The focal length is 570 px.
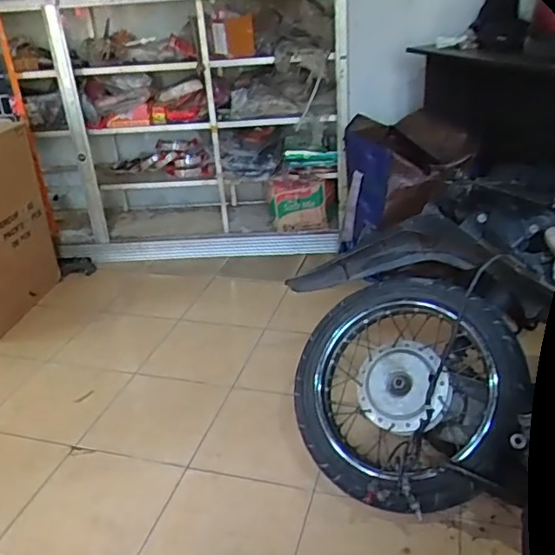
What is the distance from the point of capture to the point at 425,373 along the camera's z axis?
44.65 inches

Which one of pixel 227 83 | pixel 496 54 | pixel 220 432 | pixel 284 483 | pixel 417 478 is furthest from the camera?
pixel 227 83

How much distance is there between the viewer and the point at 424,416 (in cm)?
110.0

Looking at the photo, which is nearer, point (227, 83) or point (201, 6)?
point (201, 6)

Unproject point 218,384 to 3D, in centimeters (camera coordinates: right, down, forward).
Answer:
(-15.7, 28.7, 152.1)

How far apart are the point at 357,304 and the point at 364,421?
251mm

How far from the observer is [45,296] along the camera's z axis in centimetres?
203.1

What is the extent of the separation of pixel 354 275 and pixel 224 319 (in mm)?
579

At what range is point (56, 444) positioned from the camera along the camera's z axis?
1360 millimetres

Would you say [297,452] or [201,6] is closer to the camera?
[297,452]

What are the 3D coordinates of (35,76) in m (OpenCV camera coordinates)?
(-0.845, -0.700, 1.985)

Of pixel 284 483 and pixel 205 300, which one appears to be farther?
pixel 205 300

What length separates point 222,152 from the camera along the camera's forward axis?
2.062 meters

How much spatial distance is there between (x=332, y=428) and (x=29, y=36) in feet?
5.686

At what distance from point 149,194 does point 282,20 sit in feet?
3.005

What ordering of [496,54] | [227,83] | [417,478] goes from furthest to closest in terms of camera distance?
[227,83]
[496,54]
[417,478]

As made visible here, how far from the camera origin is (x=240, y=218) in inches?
92.27

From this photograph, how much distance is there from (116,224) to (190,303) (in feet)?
2.062

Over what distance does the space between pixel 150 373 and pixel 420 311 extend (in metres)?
0.781

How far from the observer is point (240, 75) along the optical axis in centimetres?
202.7

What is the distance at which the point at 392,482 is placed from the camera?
1.061 meters

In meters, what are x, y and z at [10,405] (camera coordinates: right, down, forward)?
(-0.698, 0.335, 1.483)

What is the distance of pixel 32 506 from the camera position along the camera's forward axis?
1.209 m
